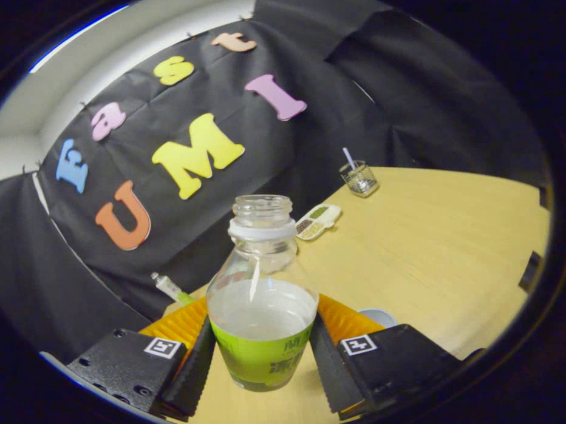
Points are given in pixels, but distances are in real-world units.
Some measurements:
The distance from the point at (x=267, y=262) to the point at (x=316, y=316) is 2.1 inches.
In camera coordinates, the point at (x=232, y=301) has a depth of 3.4 inches.
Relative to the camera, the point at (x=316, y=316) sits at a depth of 4.1 inches.
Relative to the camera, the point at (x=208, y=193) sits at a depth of 30.2 inches.
